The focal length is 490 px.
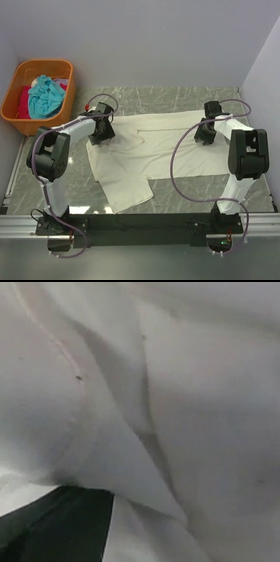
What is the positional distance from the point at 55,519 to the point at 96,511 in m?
0.031

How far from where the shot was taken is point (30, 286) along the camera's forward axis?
13.5cm

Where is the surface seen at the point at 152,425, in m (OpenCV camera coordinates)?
(0.004, 0.001, 0.150)

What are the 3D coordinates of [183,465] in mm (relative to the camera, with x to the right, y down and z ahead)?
(14, 14, 154)

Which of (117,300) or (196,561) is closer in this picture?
(117,300)

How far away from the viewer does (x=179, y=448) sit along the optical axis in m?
0.151

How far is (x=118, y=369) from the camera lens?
0.142m

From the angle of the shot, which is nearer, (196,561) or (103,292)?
(103,292)

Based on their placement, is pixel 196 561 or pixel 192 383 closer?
pixel 192 383

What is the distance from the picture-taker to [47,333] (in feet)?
0.452

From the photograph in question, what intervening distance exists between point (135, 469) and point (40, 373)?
0.131ft

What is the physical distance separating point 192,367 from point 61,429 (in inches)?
1.61

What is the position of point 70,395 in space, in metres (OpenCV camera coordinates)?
(-0.019, -0.007, 0.140)

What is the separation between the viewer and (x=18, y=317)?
13.7 cm

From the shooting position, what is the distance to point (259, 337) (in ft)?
0.445

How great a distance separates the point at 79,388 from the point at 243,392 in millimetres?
47

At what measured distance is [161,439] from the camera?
0.151 m

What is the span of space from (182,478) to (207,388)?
0.104ft

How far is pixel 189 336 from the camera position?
0.139 m

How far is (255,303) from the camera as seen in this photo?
0.131 metres
